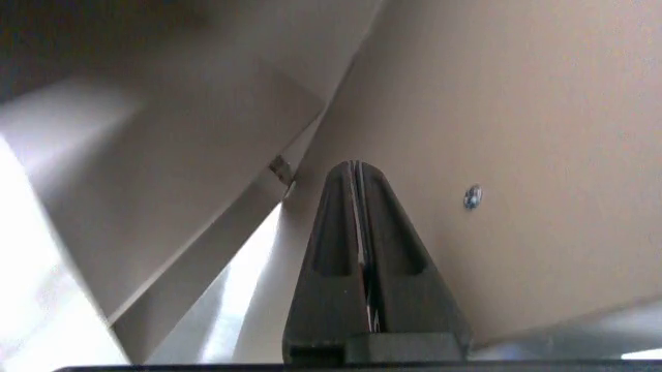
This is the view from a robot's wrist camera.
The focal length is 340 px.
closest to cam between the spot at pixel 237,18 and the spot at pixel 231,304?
spot at pixel 237,18
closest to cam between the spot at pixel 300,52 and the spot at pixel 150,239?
spot at pixel 150,239
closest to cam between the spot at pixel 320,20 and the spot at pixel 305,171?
spot at pixel 320,20
